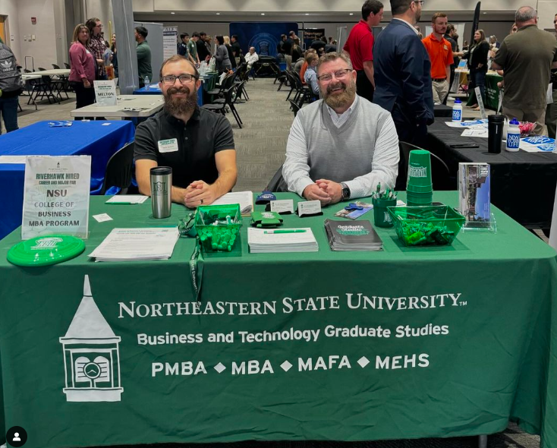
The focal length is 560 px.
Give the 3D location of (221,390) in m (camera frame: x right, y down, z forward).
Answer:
(-0.17, 0.49, 1.62)

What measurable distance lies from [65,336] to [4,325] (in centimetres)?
17

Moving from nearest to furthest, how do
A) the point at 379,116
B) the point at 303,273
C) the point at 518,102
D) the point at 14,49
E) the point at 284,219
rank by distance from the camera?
the point at 303,273 → the point at 284,219 → the point at 379,116 → the point at 518,102 → the point at 14,49

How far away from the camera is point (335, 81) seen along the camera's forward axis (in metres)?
2.46

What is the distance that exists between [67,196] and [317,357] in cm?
90

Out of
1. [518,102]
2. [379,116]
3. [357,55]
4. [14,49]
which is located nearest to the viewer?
[379,116]

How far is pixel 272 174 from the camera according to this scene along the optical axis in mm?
5797

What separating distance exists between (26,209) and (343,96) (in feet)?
4.64

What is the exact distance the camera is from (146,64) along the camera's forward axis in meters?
7.90

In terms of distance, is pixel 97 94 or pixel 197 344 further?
pixel 97 94

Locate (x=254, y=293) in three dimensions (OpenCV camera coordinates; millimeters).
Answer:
(-67, 195, 1562)

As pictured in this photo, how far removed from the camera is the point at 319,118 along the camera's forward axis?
2.56 meters

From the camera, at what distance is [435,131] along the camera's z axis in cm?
407

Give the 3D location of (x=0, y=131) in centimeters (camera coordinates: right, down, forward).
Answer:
(-310, -103, 620)

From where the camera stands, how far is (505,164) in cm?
307

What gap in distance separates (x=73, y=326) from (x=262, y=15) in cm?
2255

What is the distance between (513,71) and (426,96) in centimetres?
165

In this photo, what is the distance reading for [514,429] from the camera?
6.25ft

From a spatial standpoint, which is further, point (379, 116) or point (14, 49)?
point (14, 49)

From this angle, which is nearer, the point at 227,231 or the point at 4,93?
the point at 227,231

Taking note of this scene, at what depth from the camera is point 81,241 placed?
1637 mm

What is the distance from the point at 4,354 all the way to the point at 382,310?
41.9 inches

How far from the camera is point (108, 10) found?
20125 millimetres
